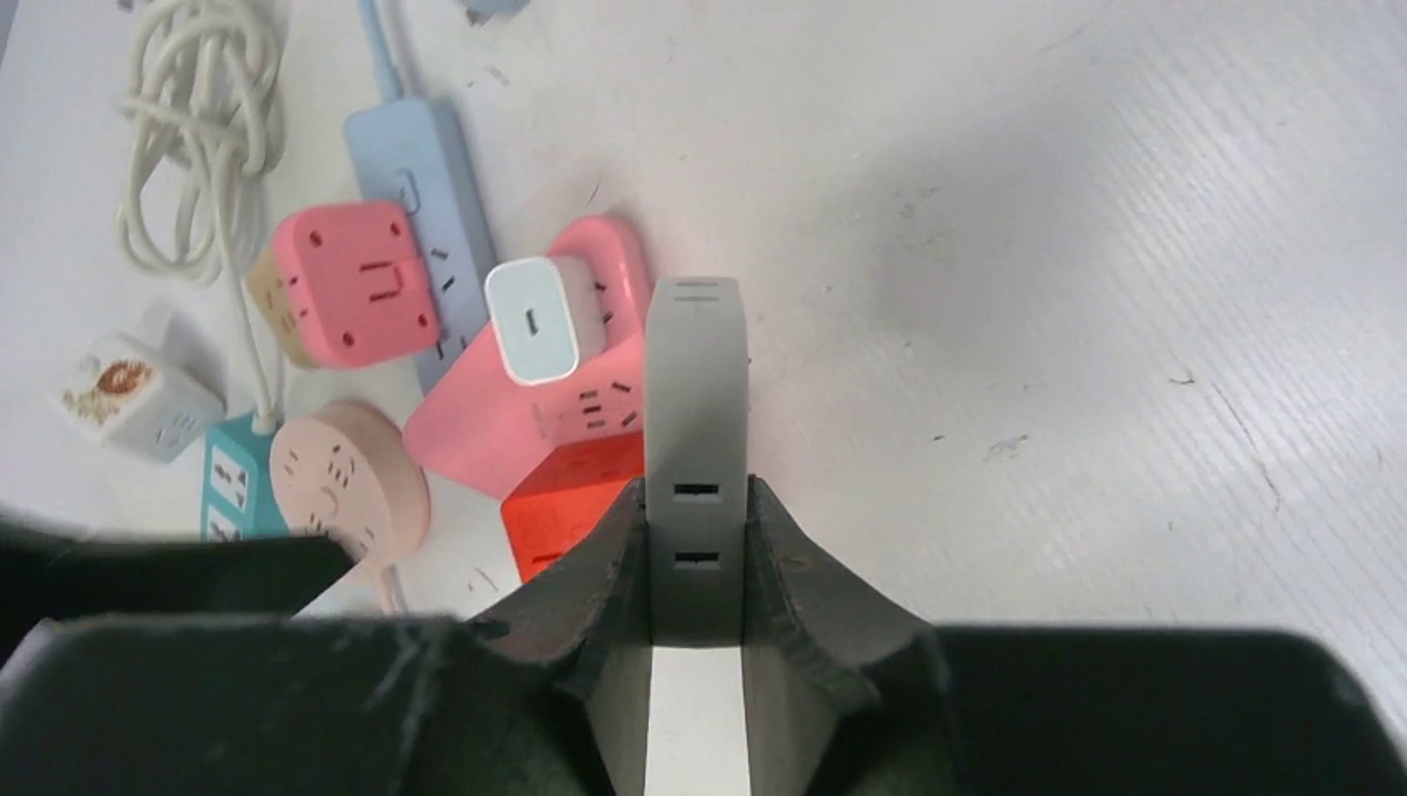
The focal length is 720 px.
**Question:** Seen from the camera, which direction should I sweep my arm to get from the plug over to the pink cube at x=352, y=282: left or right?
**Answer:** Left

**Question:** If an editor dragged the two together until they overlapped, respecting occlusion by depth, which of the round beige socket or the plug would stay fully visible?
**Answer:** The plug

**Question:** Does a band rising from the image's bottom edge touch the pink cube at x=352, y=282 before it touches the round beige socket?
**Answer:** No

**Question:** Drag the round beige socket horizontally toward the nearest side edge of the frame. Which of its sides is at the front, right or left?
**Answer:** Left

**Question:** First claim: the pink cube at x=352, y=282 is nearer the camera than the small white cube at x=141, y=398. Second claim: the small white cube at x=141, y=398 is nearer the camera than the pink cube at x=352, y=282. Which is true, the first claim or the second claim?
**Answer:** The first claim

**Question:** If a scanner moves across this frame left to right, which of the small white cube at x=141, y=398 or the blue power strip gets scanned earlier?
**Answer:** The small white cube

